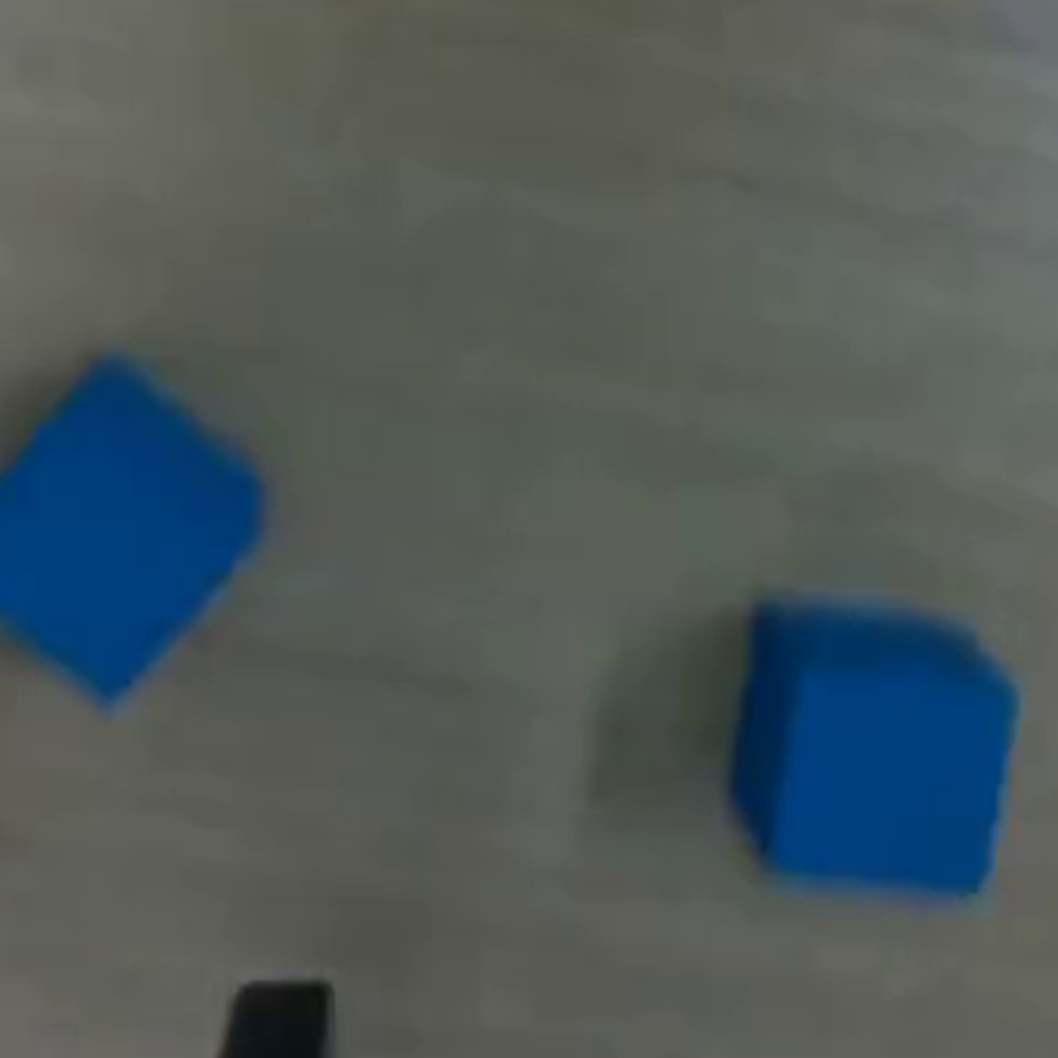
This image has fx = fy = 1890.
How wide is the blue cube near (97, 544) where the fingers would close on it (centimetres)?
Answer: 2.6 cm.
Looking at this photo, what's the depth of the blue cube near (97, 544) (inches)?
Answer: 8.0 in.
